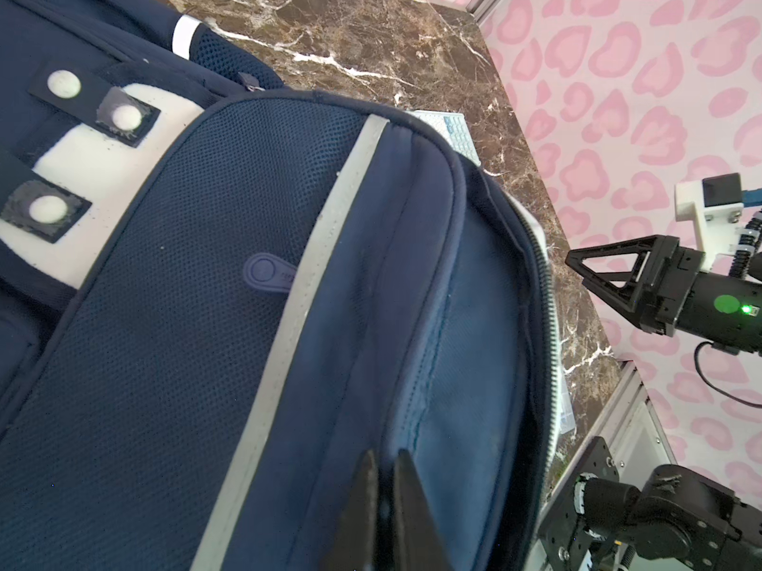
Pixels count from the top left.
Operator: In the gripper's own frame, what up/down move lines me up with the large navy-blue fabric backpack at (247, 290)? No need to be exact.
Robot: Up 28 millimetres
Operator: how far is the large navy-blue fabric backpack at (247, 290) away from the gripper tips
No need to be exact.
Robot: About 81 millimetres
